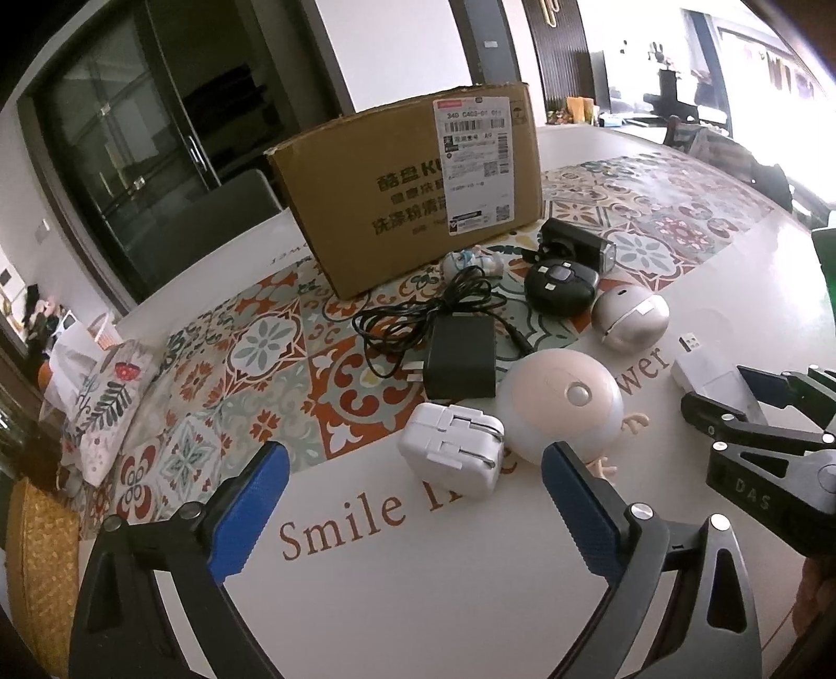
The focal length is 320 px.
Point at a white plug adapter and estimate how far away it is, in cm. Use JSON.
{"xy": [452, 452], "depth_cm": 12.9}
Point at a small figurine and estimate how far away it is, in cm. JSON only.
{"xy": [473, 261], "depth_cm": 25.3}
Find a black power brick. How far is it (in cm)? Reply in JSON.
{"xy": [460, 358], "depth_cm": 18.2}
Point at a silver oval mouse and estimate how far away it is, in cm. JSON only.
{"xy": [630, 319], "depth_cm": 16.7}
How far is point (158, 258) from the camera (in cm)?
58.8
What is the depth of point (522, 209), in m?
0.285
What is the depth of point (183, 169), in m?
1.034
